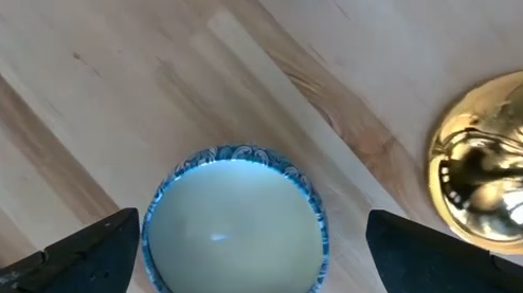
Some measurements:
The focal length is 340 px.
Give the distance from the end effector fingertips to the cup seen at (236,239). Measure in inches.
0.3 inches.
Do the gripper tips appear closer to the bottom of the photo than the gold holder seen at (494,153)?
Yes.
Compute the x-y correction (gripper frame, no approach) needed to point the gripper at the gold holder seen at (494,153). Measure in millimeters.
Right: 82 millimeters, up: 22 millimeters.
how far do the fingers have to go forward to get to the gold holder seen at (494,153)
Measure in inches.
0.6 inches.
